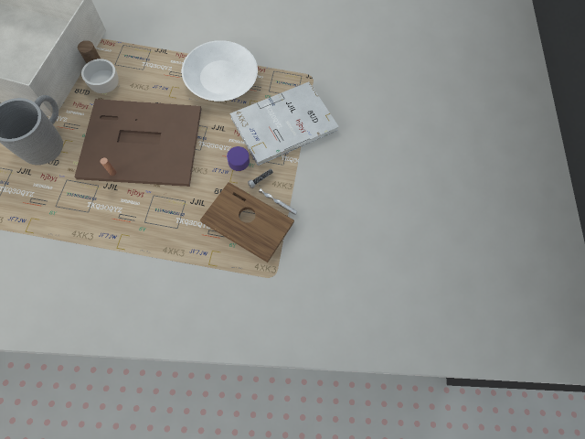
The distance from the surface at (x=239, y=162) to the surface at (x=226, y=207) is 8.7 cm.
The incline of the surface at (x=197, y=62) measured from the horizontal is 34 deg.
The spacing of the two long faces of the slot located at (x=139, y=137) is 2.6 cm.
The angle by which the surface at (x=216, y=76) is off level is 0 deg.
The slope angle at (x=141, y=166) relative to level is 0 deg.
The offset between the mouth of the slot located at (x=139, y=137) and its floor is 0.7 cm.
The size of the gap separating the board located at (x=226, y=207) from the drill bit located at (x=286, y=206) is 1.2 cm.
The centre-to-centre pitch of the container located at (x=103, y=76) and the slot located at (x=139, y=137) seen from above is 15.9 cm.
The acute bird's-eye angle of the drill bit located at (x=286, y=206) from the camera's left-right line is 33 deg.
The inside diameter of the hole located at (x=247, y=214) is 3.0 cm.
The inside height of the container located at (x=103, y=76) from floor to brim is 2.5 cm.
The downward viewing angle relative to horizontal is 69 deg.
